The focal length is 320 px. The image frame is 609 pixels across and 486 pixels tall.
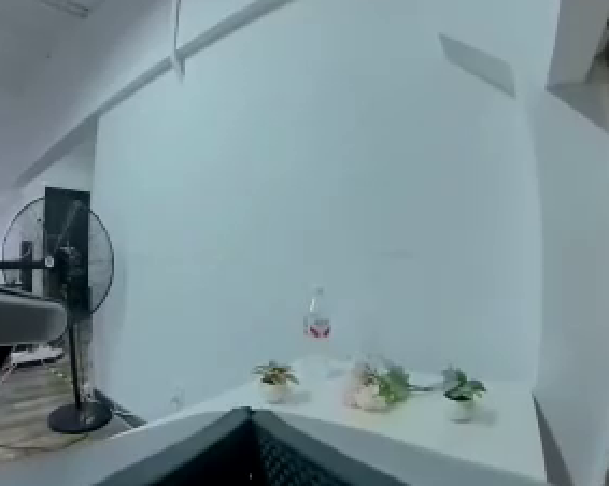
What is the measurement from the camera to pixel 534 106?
2.116 feet

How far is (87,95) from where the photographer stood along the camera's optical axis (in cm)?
205.6

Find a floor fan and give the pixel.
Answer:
(80,284)

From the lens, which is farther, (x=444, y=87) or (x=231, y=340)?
(x=231, y=340)

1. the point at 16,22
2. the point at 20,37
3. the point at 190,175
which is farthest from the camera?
the point at 20,37

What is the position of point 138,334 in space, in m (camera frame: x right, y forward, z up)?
(-0.914, 1.618, -0.515)

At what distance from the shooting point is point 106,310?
184.0 cm

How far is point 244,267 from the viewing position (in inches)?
48.56

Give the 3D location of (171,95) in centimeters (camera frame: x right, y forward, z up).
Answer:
(-68.8, 154.3, 79.2)

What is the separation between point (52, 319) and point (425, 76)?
1.063m

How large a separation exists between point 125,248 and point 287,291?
1.154 meters

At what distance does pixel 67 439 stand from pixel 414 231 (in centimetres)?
206.2

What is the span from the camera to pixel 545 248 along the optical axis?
63.2cm

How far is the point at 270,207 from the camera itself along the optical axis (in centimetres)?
118.0

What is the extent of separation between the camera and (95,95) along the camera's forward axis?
6.454ft

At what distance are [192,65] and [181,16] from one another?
0.335 metres

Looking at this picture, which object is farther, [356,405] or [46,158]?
[46,158]

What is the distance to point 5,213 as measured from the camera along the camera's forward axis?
138.98 inches
